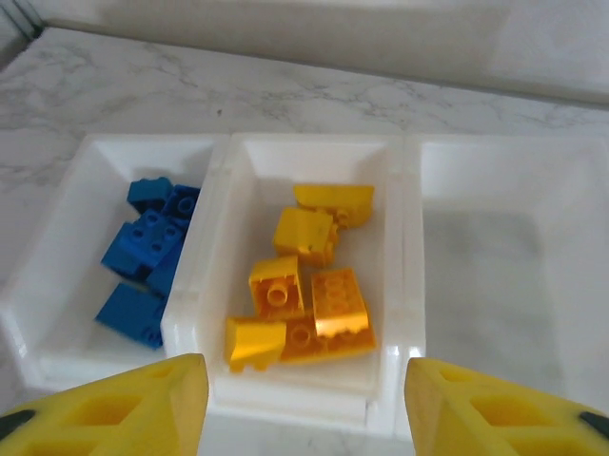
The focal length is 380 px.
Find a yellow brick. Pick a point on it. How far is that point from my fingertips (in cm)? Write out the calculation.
Where the fingertips would meet: at (306, 375), depth ~ 9.3 cm
Yellow brick: at (273, 277), depth ~ 24.7 cm
Ahead = object depth - fingertip depth = 24.7 - 9.3 = 15.4 cm
Right of the fingertips ~ -2.1 cm
Down from the fingertips ~ -0.5 cm
Straight-line distance = sqrt(ahead**2 + right**2 + down**2) = sqrt(15.4**2 + (-2.1)**2 + (-0.5)**2) = 15.6 cm
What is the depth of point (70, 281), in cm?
27.1
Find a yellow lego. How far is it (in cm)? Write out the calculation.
Position in the image: (347, 203)
Opposite edges: (301, 206), (372, 206)
Size in pixels = 372 - 301 = 71 px
Real size ~ 5.6 cm
Distance = focal length * real size / size in pixels = 380 * 5.6 / 71 = 30.0 cm
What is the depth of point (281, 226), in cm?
27.9
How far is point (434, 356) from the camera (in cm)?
25.3
